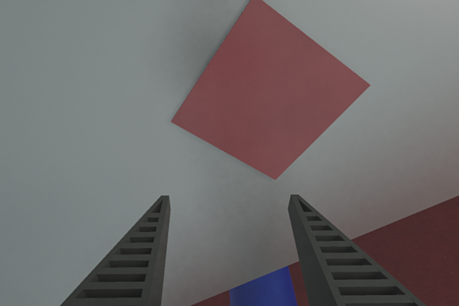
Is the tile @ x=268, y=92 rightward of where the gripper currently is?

yes

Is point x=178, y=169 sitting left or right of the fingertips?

left

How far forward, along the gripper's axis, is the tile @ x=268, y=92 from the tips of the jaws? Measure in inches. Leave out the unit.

3.4

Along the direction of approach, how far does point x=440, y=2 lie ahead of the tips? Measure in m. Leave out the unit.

0.090

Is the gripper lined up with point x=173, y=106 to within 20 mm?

no

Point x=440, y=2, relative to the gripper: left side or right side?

right

